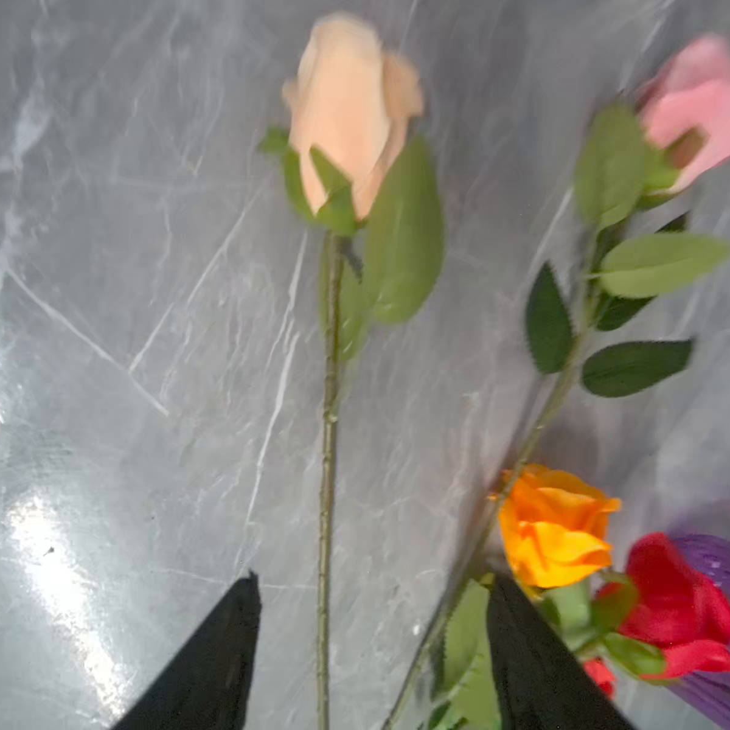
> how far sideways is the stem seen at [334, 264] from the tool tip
Probably 17 mm to the left.
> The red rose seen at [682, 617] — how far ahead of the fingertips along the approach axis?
53 mm from the fingertips.
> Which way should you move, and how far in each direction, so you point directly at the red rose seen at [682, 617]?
138 mm to the right and 86 mm down, roughly.
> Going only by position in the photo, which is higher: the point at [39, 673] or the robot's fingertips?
The robot's fingertips are higher in the photo.
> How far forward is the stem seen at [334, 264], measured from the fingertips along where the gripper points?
115 mm forward.
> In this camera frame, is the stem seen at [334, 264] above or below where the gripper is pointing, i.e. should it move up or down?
Needs to go up.
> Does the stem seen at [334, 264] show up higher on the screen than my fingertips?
Yes.
